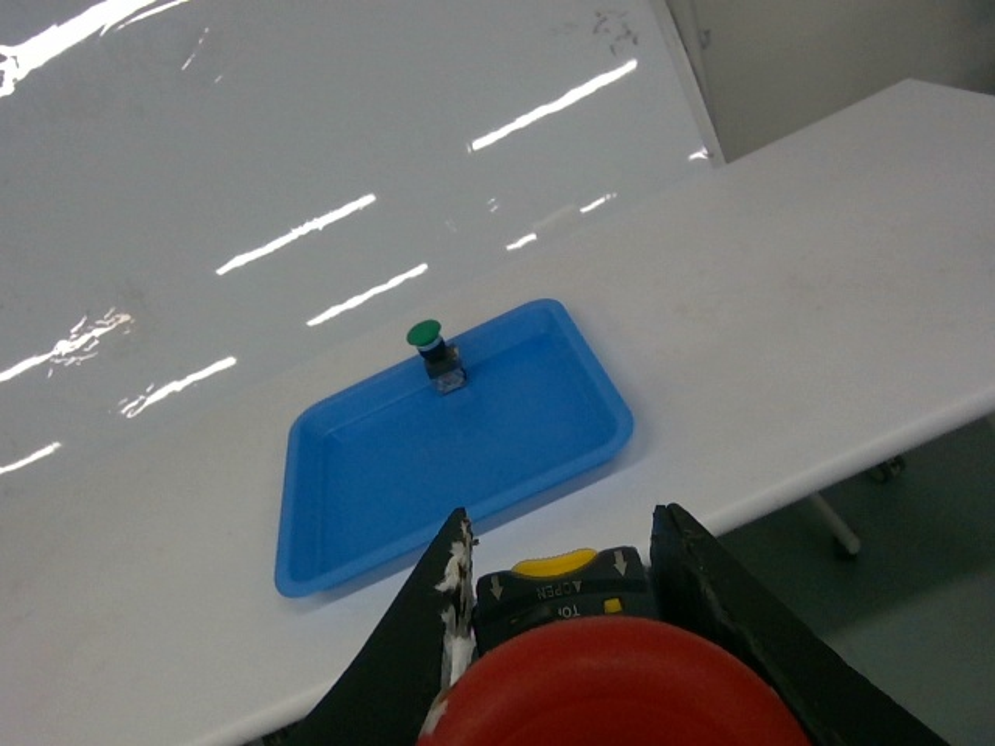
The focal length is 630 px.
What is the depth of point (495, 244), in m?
0.837
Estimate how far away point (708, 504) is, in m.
0.455
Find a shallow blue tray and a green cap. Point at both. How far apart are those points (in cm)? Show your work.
Shallow blue tray: pixel (389, 454), depth ≈ 62.5 cm
Green cap: pixel (426, 330), depth ≈ 62.7 cm
Difference in the image plane ≈ 13.0 cm
Depth difference = 62.7 − 62.5 = 0.2 cm
Total distance = √(difference in the image plane² + depth difference²) = √(13.0² + 0.2²) = 13.0 cm
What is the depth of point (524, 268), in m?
0.819
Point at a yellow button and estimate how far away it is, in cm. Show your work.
Pixel: (565, 563)
Opposite edges: (516, 573), (593, 557)
Size in pixels = √((593 − 516)² + (573 − 557)²) = 79 px
True size ≈ 1.2 cm
Distance = focal length × true size ÷ size in pixels = 630 × 1.2 ÷ 79 = 9.6 cm
